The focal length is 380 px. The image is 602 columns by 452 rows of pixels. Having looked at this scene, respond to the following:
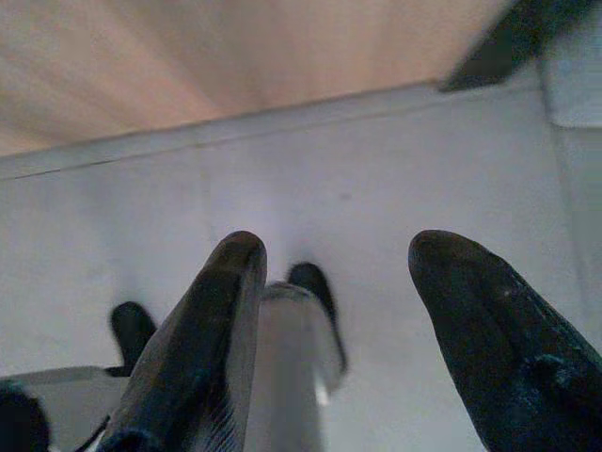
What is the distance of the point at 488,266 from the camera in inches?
2.96

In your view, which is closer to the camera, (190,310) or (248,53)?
(190,310)

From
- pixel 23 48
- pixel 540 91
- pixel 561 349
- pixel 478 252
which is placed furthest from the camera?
pixel 540 91

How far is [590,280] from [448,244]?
68.4 centimetres

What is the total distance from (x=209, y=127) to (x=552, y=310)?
617 mm

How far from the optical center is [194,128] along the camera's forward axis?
0.626m

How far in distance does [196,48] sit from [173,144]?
10.87 inches

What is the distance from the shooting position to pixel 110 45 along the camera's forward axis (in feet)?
1.156

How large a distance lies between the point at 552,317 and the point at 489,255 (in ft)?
0.065

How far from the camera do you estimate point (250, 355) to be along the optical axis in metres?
0.078

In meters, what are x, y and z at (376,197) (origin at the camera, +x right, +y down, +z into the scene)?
(0.125, -0.038, 0.611)

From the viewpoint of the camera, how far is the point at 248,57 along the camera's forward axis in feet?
1.383

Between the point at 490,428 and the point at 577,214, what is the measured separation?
2.198 feet

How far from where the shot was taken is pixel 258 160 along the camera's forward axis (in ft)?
2.048

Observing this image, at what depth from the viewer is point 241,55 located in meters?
0.412

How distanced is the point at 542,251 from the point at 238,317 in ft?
2.213

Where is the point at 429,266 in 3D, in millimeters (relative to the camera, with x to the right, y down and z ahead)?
(31, 11, 88)

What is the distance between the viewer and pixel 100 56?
0.368m

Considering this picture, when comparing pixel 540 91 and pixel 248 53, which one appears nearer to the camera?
pixel 248 53

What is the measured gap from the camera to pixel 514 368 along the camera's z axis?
61mm

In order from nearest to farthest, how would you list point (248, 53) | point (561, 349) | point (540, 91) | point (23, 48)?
point (561, 349)
point (23, 48)
point (248, 53)
point (540, 91)

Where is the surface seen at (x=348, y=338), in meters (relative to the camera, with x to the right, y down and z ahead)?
(0.081, 0.196, 0.621)

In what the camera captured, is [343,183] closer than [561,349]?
No
